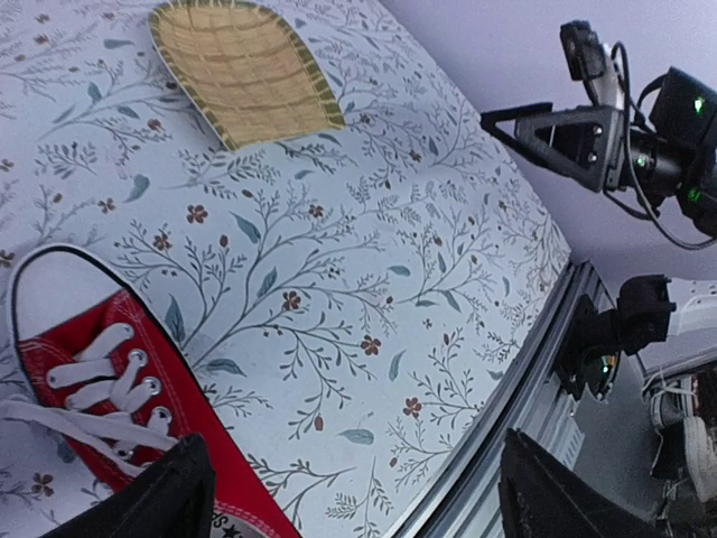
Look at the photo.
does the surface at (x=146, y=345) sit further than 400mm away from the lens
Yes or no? No
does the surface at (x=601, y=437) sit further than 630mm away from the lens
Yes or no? No
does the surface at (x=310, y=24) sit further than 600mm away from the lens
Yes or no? No
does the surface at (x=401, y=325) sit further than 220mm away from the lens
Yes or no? Yes
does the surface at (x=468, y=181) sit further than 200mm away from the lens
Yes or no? Yes
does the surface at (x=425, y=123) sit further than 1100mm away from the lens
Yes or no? No
